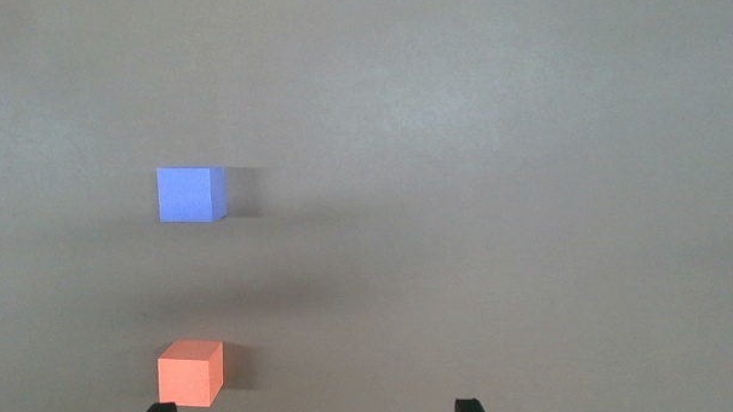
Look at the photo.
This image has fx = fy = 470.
As seen from the camera, a string stretched from the gripper to the orange block seen at column 190, row 373 would run in which direction, left or right?
(A) right
(B) left
Answer:
B
Which of the orange block seen at column 190, row 373 or the purple block seen at column 190, row 193 has the larger y coordinate if y increases upward in the image?
(A) the orange block
(B) the purple block
Answer:
B
Does hugging the right side of the frame give more or less clearance from the purple block seen at column 190, row 193 than hugging the left side?
(A) less
(B) more
Answer:
B
If the gripper pushed the purple block seen at column 190, row 193 sideways away from itself, which way would the purple block seen at column 190, row 193 slide, right or left, from the camera's view?
(A) left
(B) right
Answer:
A
